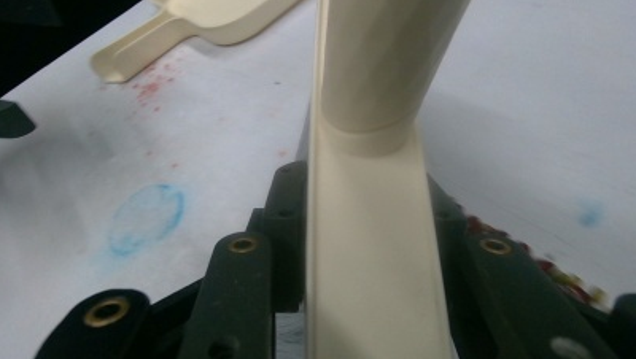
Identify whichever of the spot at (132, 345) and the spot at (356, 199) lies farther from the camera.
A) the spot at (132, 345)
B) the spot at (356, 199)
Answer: B)
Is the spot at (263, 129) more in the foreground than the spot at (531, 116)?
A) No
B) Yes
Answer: A)
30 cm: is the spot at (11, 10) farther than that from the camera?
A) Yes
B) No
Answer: B)
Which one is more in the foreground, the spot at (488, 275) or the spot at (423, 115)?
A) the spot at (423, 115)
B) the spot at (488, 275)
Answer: B)
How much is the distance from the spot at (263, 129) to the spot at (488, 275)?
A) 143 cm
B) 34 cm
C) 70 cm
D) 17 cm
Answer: D)
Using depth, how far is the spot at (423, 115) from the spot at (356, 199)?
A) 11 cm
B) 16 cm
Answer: A)
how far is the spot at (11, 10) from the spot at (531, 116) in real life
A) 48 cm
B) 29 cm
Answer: B)
